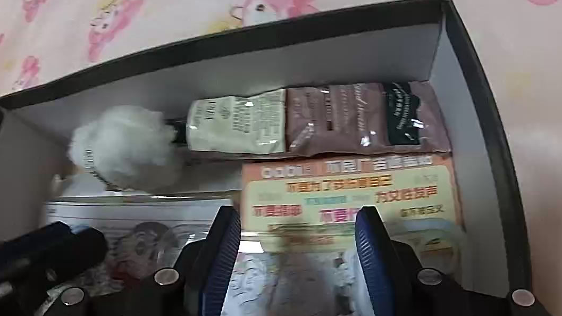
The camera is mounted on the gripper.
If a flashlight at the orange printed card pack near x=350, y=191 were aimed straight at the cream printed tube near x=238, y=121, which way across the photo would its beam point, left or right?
left
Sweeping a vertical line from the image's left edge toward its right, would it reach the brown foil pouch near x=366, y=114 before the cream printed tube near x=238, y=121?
no
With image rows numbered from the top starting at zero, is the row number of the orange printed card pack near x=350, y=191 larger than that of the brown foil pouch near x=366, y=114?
yes
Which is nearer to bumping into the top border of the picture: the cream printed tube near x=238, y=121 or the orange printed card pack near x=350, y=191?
the cream printed tube
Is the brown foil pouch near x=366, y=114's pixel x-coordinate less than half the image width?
no
